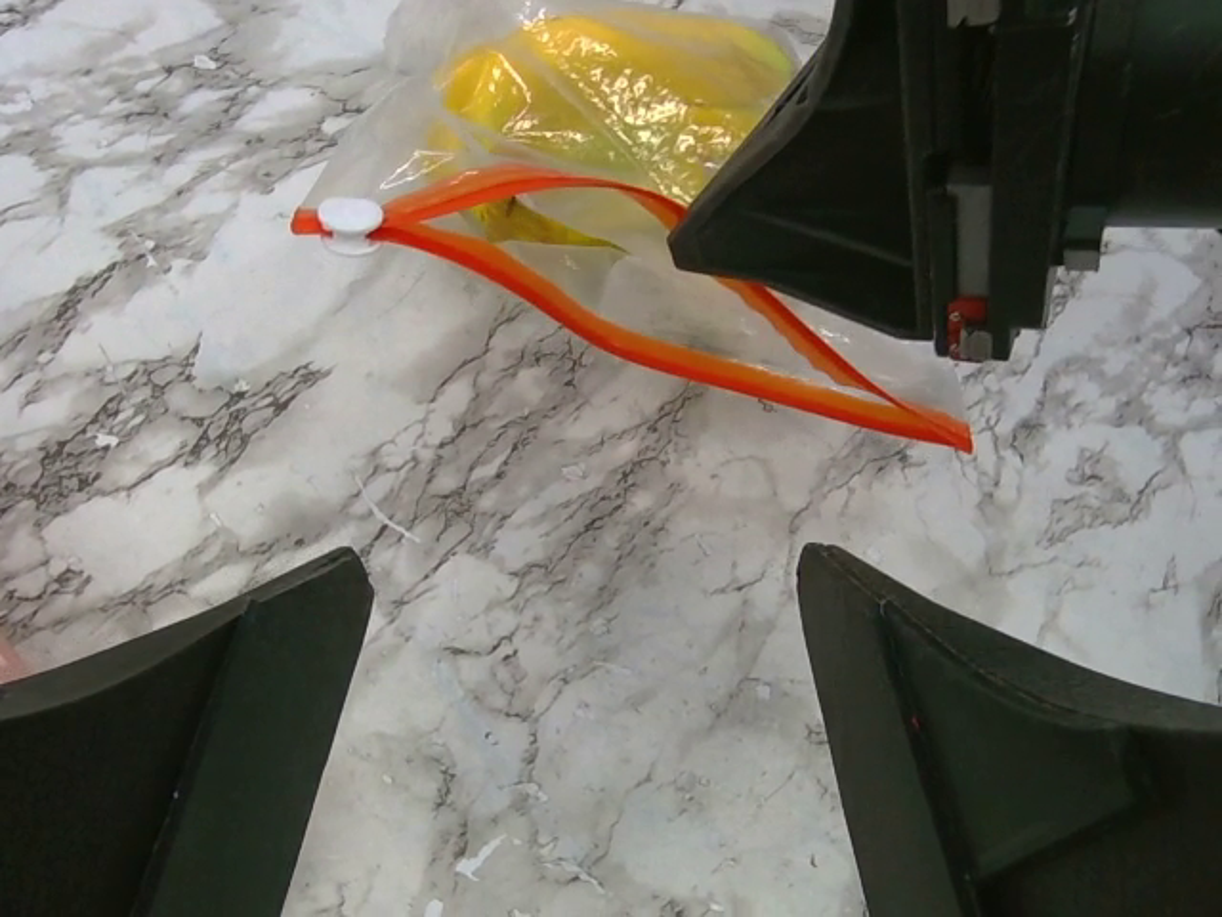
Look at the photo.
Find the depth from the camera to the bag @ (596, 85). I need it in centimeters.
Approximately 28.7 cm.
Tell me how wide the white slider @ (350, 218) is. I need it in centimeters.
Approximately 1.3 cm.
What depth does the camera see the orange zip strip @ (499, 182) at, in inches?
Approximately 8.2 in.
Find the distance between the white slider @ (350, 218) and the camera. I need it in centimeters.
Approximately 18.8 cm.
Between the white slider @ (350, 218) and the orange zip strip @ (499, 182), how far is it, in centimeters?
Approximately 4.4 cm.
